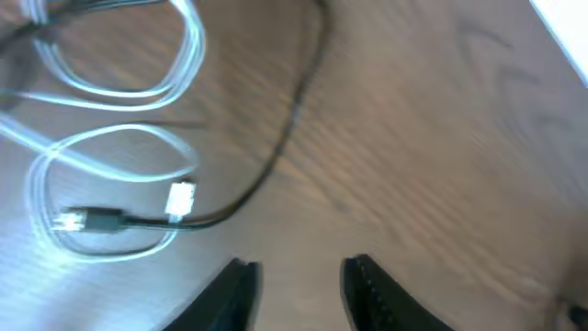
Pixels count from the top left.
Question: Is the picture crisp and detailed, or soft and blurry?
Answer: The picture is soft and blurry, with little fine detail.

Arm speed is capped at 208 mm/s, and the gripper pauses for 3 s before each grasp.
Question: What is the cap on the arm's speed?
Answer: The arm's speed is capped at 208 mm/s.

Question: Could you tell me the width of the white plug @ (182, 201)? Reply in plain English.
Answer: I'd estimate 1.9 cm.

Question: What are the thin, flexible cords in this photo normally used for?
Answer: Carrying power or data

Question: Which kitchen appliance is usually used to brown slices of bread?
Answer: A toaster

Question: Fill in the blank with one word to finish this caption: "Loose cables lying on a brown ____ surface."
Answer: Wooden

